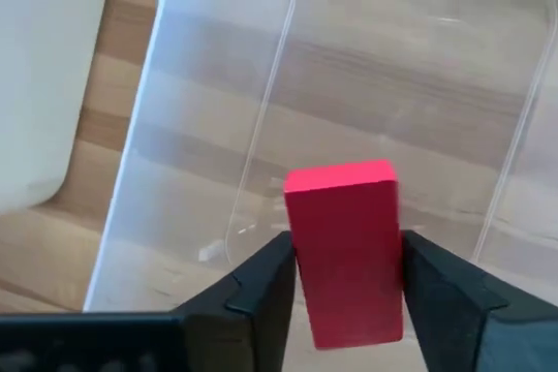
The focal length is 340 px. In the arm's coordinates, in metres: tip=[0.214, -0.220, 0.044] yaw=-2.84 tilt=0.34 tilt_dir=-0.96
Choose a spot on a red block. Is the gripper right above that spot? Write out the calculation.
Red block: at (345, 248)
Where the gripper would land: (351, 244)
Offset right in the picture ≈ 0.000 m
Offset up in the picture ≈ 0.003 m
Picture right, in the arm's axes = (cos(yaw), sin(yaw)) = (cos(-2.84), sin(-2.84)) = (-0.955, -0.297)
Picture up, in the arm's axes = (-sin(yaw), cos(yaw)) = (0.297, -0.955)
Move = offset right · picture right + offset up · picture up = 0.000 · (-0.955, -0.297) + 0.003 · (0.297, -0.955) = (0.001, -0.003) m
Goal = tip + move = (0.214, -0.220) + (0.001, -0.003) = (0.215, -0.223) m
Length of the move = √(0.001² + (-0.003)²) = 0.003 m
Lined up (within 0.02 m)? 0.003 < 0.02, so yes
